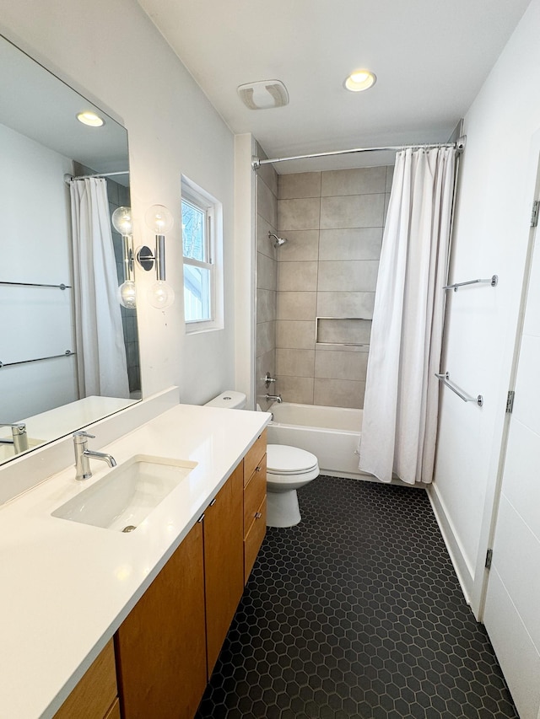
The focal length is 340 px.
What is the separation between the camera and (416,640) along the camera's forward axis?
144cm

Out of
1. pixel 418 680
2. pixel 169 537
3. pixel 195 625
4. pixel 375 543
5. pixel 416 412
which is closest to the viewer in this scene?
pixel 169 537

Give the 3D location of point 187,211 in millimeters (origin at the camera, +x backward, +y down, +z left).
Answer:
(-2105, -917, 508)

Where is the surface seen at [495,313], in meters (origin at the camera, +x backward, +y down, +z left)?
(-1.51, -0.21, -1.00)

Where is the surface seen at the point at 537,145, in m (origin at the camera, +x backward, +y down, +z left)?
(-1.21, -0.76, -0.95)

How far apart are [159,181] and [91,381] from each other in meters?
0.99

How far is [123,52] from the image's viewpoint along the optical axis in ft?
4.37

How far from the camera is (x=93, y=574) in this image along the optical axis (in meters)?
0.72

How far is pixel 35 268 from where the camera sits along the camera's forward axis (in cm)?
106

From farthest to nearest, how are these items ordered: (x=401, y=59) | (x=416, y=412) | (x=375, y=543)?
(x=416, y=412) → (x=375, y=543) → (x=401, y=59)

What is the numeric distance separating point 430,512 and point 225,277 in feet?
7.06

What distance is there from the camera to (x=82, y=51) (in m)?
1.15

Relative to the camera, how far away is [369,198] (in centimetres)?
307

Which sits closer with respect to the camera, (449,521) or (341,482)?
(449,521)

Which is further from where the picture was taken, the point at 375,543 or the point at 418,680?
the point at 375,543

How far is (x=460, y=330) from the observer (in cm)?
202

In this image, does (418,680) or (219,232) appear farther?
(219,232)

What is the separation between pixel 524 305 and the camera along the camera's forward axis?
127cm

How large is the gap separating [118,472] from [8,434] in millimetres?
348

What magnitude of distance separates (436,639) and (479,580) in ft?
1.03

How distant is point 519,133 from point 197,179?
1537 millimetres

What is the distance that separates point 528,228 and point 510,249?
160mm

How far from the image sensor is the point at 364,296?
322cm
